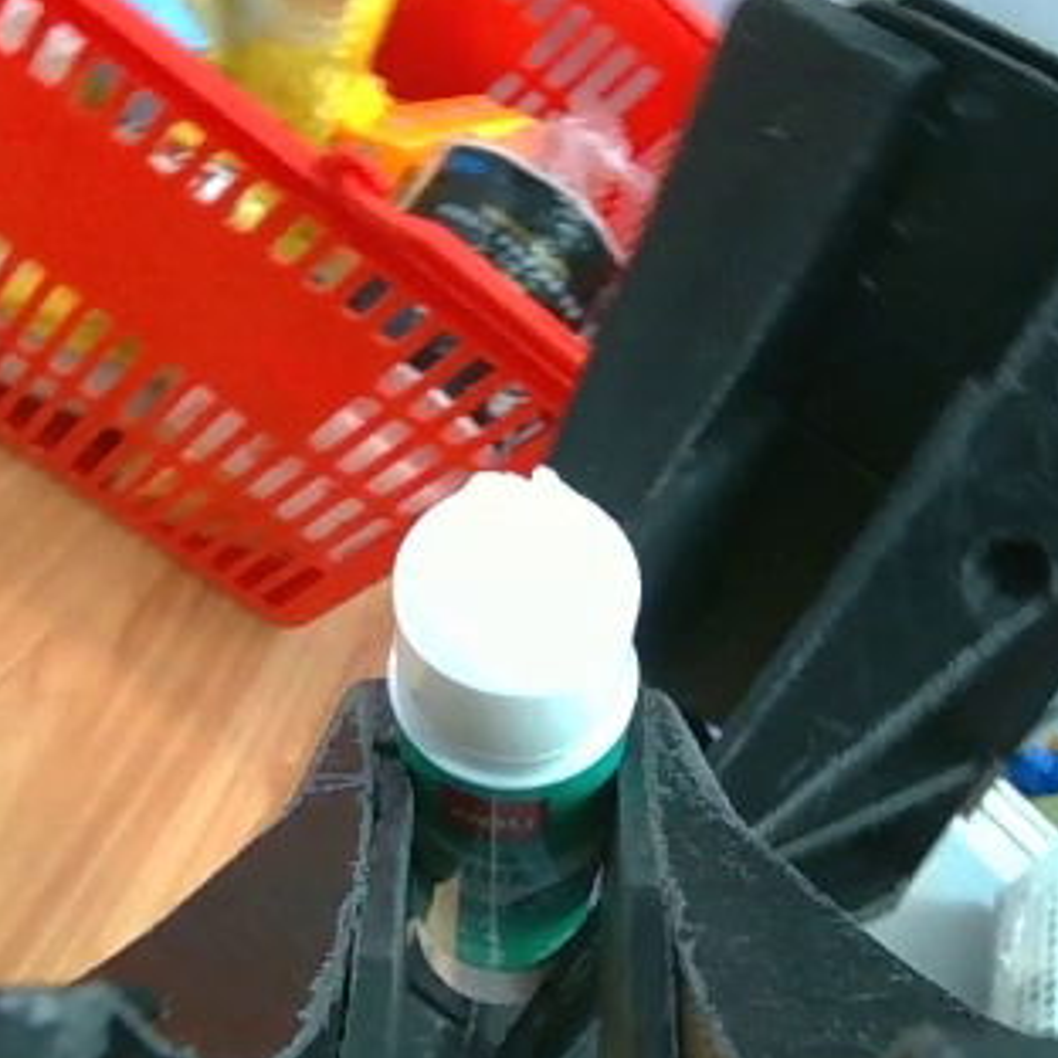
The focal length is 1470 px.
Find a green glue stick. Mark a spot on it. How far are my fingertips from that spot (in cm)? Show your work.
Where the fingertips would meet: pixel (517, 712), depth ~ 14.9 cm
Green glue stick: pixel (520, 591), depth ~ 10.1 cm
Forward = object depth - fingertip depth = 10.1 - 14.9 = -4.8 cm
Right of the fingertips ~ 0.1 cm
Down from the fingertips ~ -1.4 cm
Straight-line distance = sqrt(forward**2 + right**2 + down**2) = sqrt((-4.8)**2 + 0.1**2 + (-1.4)**2) = 5.0 cm
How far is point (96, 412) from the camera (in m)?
0.594
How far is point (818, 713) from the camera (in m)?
0.154
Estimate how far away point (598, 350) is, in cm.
16.8
